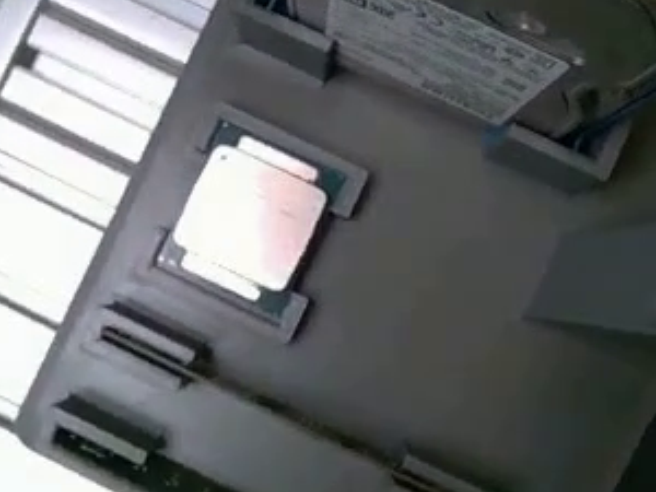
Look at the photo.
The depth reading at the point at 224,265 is 11 inches.
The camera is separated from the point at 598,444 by 12 inches.
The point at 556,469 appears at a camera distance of 12 inches.
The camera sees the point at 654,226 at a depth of 8 inches.
